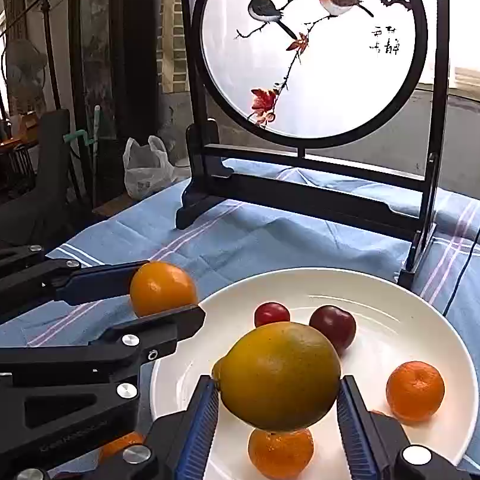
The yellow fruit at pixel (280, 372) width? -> About 0.038m.
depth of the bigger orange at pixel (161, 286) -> About 0.172m.
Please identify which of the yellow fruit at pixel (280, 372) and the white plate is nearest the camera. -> The yellow fruit.
